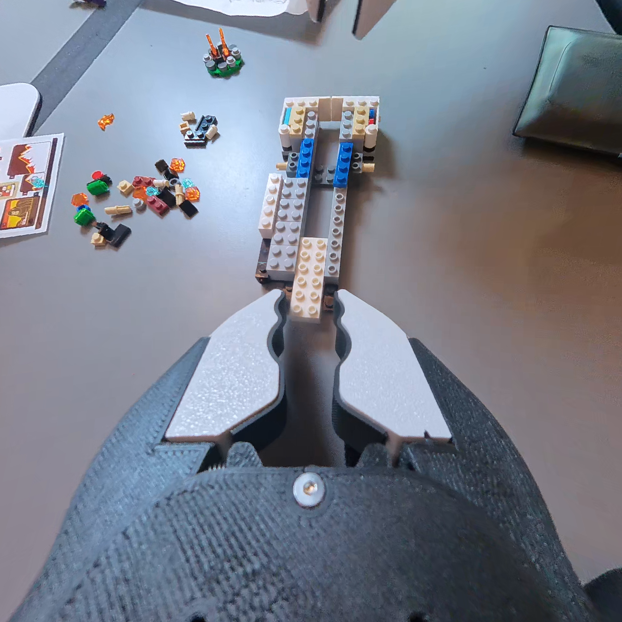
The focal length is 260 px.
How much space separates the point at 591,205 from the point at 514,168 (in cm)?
4.8

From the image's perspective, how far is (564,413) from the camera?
0.12 m

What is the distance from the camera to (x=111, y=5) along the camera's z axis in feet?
0.91

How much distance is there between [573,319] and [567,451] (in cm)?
6.5

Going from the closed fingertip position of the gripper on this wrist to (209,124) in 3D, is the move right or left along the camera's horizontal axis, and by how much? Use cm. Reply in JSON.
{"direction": "left", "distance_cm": 7.8}

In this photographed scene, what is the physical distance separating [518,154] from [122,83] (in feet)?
1.07

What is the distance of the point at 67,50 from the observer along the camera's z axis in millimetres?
257

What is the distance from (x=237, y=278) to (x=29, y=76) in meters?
0.31

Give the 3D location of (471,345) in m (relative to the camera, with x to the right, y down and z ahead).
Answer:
(0.084, 0.018, 0.137)

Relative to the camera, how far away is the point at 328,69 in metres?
0.21

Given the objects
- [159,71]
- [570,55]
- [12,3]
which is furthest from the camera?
[12,3]

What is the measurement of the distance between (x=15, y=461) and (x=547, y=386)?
0.905 feet

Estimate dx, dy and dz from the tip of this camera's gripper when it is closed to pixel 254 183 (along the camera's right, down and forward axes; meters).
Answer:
(-0.039, -0.082, 0.040)

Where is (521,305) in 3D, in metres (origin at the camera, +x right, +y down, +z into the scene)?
(0.114, -0.003, 0.141)

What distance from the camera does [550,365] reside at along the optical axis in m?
0.13

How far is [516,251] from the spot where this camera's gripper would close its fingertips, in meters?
0.12

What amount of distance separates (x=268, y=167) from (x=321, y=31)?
156 millimetres

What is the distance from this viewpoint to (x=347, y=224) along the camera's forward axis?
167mm

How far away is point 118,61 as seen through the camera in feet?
0.80

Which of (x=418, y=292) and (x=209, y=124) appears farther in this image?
(x=209, y=124)

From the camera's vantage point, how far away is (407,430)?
0.212 feet

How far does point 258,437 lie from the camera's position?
7.1cm

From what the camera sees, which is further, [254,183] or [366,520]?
[254,183]

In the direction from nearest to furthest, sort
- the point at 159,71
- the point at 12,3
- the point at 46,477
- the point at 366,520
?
the point at 366,520 → the point at 46,477 → the point at 159,71 → the point at 12,3

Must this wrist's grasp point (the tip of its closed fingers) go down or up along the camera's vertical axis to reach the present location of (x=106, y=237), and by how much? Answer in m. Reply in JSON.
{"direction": "up", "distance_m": 0.041}

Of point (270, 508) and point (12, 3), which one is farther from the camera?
point (12, 3)

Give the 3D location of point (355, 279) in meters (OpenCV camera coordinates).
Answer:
(0.027, -0.019, 0.155)
